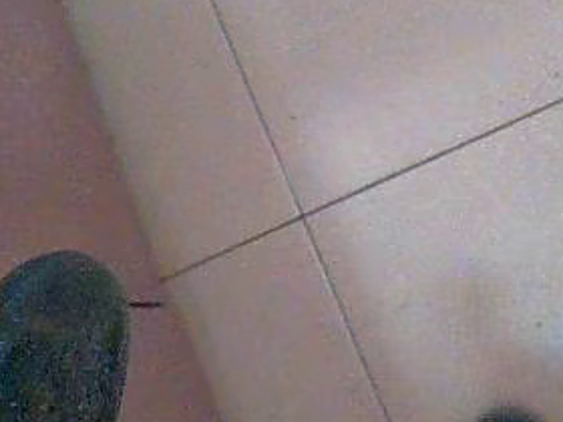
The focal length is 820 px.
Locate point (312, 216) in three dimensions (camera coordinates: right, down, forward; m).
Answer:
(0.028, 0.005, 0.730)

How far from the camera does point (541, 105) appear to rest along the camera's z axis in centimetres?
69.4

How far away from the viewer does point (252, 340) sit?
2.390ft

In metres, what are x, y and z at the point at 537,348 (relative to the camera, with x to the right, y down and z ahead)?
(0.216, 0.116, 0.676)

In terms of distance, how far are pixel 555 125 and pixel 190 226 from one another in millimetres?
334

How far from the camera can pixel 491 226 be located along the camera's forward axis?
27.36 inches

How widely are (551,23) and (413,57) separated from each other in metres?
0.122

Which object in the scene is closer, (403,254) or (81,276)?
(81,276)

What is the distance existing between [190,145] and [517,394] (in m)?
0.365

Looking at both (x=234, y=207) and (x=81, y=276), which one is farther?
(x=234, y=207)

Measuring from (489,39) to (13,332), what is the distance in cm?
68.5

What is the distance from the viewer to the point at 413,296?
70.3 centimetres

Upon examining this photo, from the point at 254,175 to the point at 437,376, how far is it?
0.789 feet

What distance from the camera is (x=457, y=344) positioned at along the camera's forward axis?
69.0 centimetres

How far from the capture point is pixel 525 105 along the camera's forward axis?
696 millimetres

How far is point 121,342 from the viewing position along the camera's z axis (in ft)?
0.334

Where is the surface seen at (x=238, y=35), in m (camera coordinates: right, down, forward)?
(-0.039, -0.161, 0.764)

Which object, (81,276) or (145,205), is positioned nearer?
(81,276)

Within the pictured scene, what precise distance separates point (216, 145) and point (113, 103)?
0.111 metres

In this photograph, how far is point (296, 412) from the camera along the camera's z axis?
712 millimetres

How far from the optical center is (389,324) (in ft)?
2.313
